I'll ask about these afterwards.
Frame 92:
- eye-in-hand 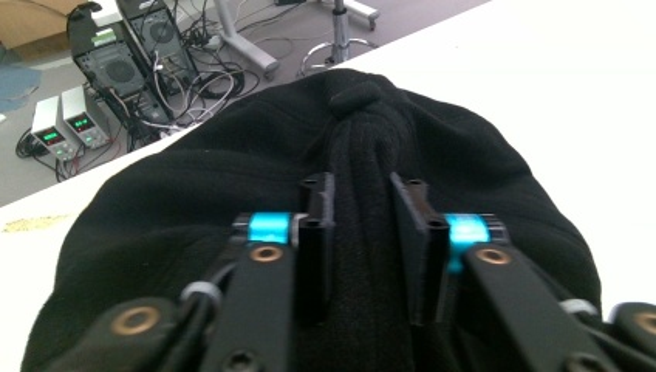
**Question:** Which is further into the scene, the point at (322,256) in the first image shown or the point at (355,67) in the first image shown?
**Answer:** the point at (355,67) in the first image shown

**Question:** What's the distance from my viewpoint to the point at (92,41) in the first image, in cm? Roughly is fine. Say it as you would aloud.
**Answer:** one hundred five centimetres

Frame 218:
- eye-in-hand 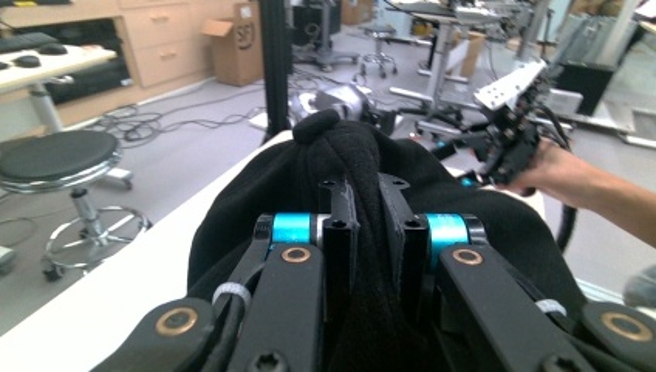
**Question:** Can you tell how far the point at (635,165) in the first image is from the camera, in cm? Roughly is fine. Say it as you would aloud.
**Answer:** twenty-two centimetres

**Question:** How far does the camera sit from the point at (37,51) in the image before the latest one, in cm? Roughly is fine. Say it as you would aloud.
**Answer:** one hundred seventy-three centimetres

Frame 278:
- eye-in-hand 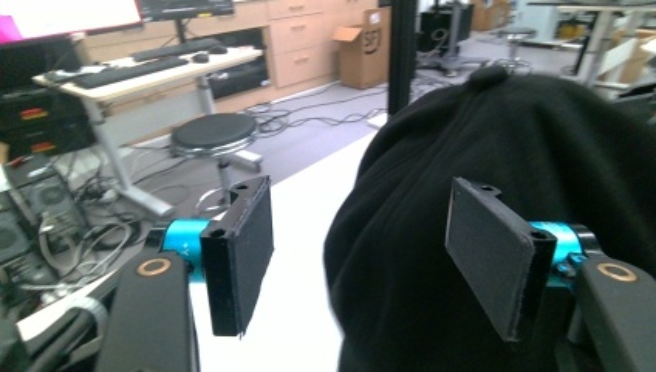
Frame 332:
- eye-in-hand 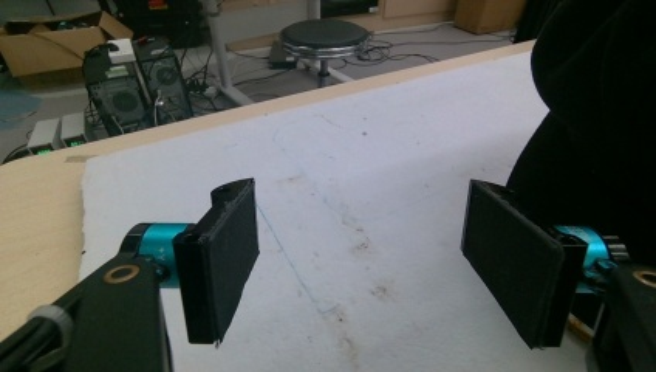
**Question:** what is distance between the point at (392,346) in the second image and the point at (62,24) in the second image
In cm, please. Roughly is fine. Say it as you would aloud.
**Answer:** two hundred seventy-nine centimetres

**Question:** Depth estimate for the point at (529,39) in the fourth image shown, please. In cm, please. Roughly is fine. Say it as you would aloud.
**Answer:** one hundred thirty-one centimetres

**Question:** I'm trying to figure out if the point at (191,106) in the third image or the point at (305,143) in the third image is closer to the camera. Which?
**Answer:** the point at (191,106) in the third image

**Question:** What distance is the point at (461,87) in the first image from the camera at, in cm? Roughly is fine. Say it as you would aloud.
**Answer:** twenty-nine centimetres

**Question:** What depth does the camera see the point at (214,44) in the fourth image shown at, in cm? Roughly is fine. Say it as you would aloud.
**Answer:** one hundred sixty-seven centimetres

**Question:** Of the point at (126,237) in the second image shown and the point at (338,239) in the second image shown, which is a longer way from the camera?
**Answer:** the point at (126,237) in the second image shown

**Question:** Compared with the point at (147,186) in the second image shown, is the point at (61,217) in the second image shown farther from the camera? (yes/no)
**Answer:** no

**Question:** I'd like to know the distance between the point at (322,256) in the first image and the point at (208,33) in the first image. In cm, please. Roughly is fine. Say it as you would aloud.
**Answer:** one hundred eighty-nine centimetres

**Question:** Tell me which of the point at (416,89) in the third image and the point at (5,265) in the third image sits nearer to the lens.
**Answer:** the point at (5,265) in the third image

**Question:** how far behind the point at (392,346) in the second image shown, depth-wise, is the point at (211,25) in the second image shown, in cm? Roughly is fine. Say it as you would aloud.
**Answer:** two hundred seventy-four centimetres

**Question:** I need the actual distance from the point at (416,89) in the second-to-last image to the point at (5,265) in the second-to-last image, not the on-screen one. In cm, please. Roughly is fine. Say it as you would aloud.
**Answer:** two hundred ninety-five centimetres

